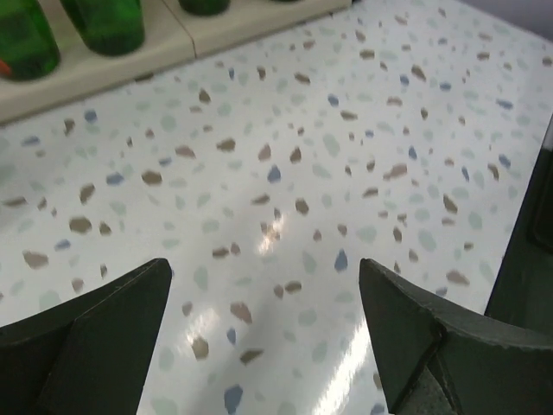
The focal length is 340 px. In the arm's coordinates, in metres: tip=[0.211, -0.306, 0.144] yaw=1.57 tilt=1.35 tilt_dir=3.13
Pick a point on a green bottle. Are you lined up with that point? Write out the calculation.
Green bottle: pixel (110, 25)
Where the gripper would land if it went straight down: (258, 322)
Error right in the picture ≈ -0.147 m
Error up in the picture ≈ 0.249 m
Picture right, in the arm's axes = (cos(yaw), sin(yaw)) = (cos(1.57), sin(1.57)) = (0.001, 1.000)
Picture up, in the arm's axes = (-sin(yaw), cos(yaw)) = (-1.000, 0.001)
Move = error right · picture right + error up · picture up = -0.147 · (0.001, 1.000) + 0.249 · (-1.000, 0.001) = (-0.249, -0.147) m
Target = tip + move = (0.211, -0.306) + (-0.249, -0.147) = (-0.038, -0.453) m
Distance to move = √((-0.249)² + (-0.147)²) = 0.289 m
Lined up (within 0.02 m)? 0.289 ≥ 0.02, so no
